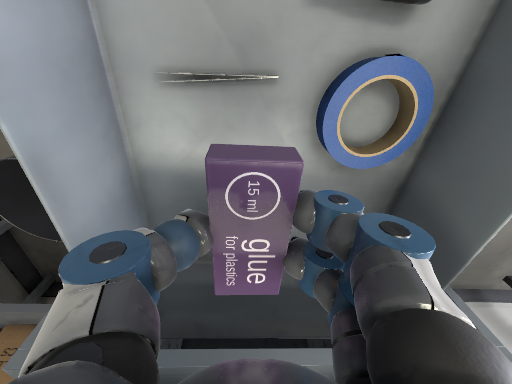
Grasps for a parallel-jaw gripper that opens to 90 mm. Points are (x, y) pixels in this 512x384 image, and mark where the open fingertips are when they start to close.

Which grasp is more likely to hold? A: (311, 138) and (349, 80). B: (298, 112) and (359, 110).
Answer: B

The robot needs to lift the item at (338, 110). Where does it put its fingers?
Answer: [[381, 93], [409, 47]]

